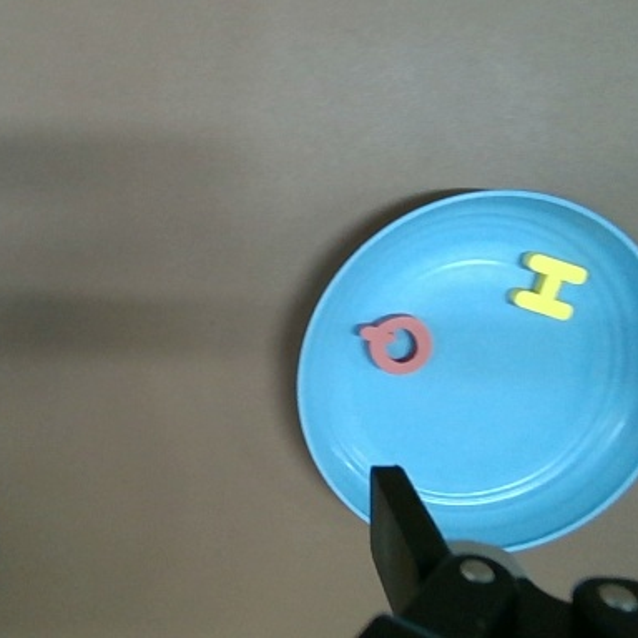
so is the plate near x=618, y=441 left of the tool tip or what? nope
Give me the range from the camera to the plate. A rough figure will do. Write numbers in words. three hundred forty-two millimetres
